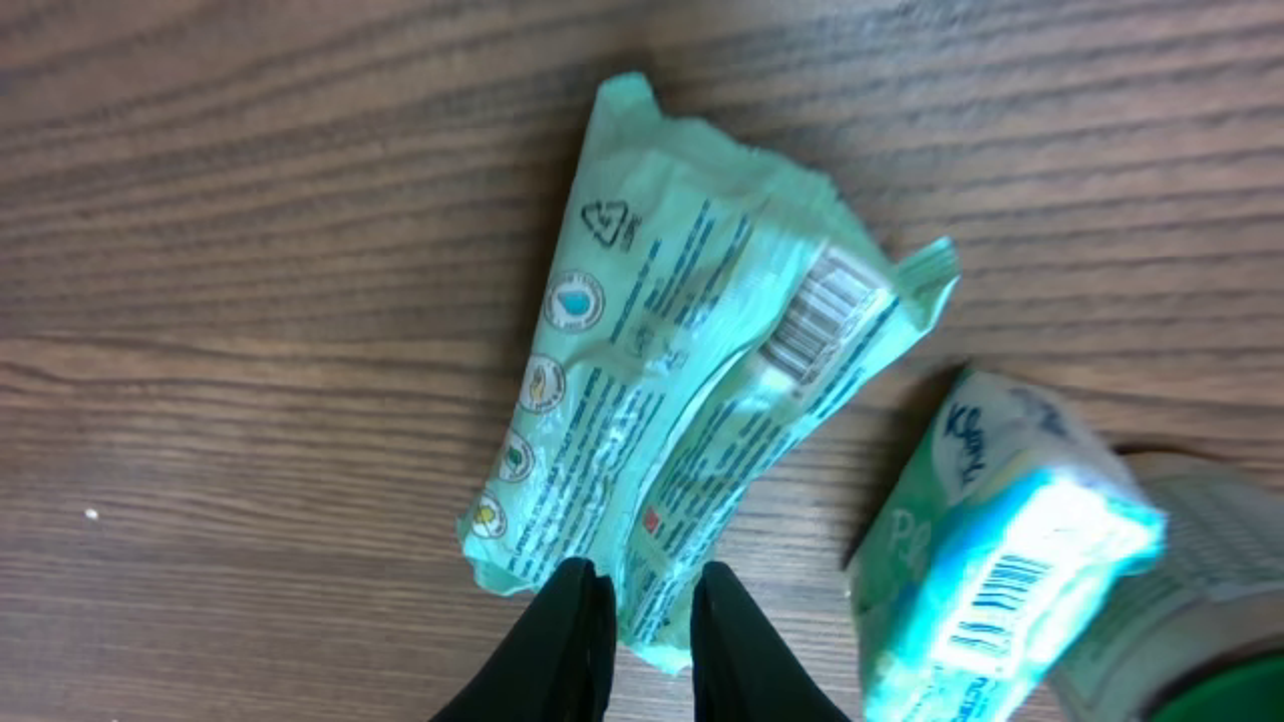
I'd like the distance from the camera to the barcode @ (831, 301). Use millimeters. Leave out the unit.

125

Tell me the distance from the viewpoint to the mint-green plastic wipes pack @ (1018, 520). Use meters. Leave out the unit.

0.118

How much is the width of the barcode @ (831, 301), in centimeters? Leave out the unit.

1.3

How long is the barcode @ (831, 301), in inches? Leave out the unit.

1.0

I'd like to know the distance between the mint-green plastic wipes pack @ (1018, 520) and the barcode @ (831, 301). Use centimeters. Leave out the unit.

5.2

